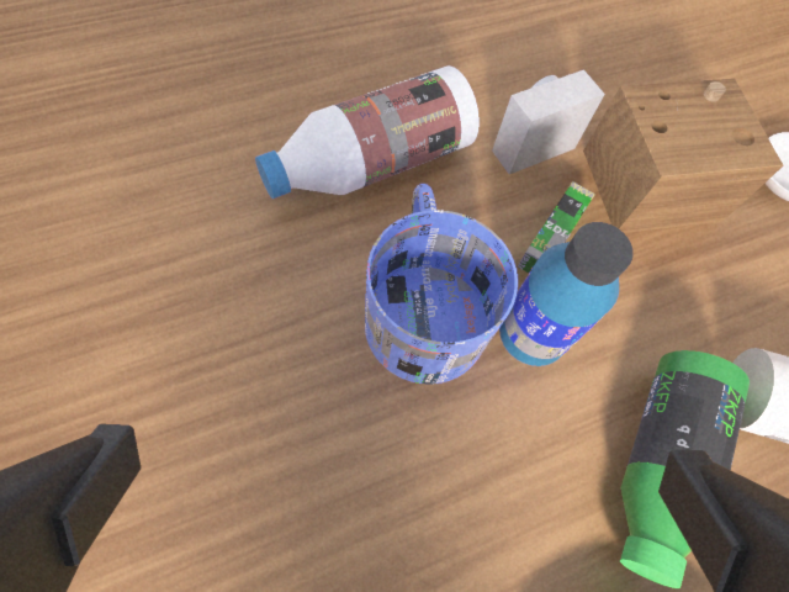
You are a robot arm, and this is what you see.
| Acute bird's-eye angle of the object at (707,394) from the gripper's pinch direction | 65 deg |
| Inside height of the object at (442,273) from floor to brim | 66 millimetres |
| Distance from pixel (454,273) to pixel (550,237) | 72 millimetres |
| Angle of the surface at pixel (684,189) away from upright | 0 deg |
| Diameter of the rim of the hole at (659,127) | 11 millimetres |
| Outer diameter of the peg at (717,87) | 11 millimetres |
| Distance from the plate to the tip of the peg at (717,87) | 7 millimetres |
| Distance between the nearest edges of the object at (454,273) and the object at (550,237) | 40 millimetres |
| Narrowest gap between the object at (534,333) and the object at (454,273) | 8 millimetres |
